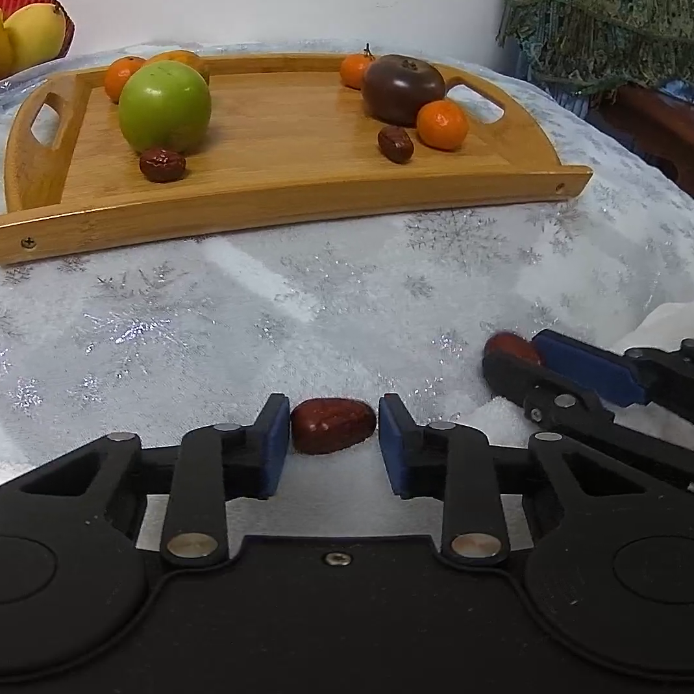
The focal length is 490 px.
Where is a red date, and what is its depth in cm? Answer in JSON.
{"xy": [332, 433], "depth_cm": 15.3}
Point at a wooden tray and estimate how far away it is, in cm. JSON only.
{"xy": [274, 202], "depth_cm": 23.8}
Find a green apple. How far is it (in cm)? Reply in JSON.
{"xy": [163, 106], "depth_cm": 24.9}
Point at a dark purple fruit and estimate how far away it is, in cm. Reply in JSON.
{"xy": [402, 81], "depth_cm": 33.2}
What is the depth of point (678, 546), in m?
0.049
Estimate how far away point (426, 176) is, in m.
0.259
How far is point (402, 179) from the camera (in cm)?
25.5
